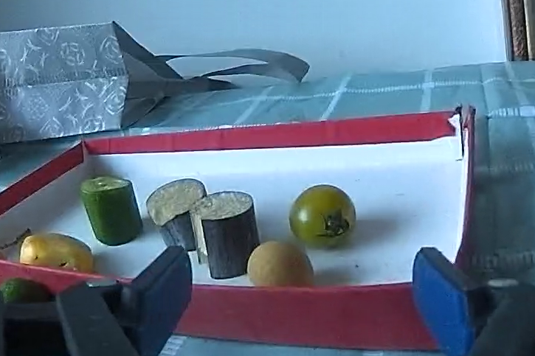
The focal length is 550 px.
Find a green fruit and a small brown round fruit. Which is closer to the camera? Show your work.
Green fruit: at (322, 218), depth ≈ 27.6 cm
Small brown round fruit: at (274, 264), depth ≈ 24.2 cm
Comparison: 24.2 < 27.6
Closer: small brown round fruit
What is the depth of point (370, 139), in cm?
37.9
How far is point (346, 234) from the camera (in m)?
0.284
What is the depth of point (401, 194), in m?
0.330
